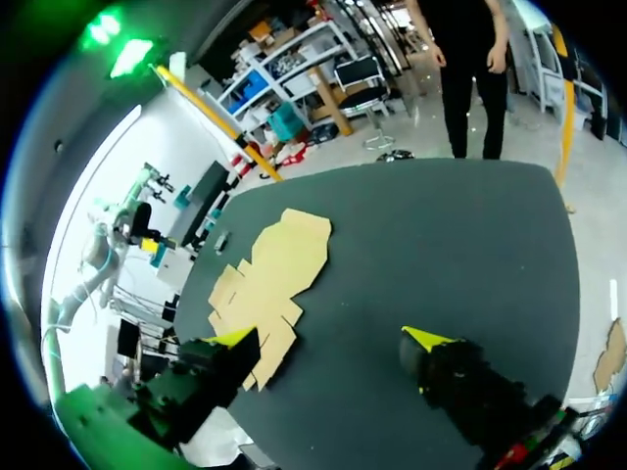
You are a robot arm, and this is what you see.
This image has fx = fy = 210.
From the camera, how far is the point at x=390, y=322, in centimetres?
27.3 centimetres
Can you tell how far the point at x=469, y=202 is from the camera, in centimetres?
28.6 centimetres
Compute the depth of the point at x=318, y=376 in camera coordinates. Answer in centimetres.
28.4 centimetres
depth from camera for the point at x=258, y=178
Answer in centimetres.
296.3 centimetres
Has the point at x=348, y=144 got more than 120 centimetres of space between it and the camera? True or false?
True
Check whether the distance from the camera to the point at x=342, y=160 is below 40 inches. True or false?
False
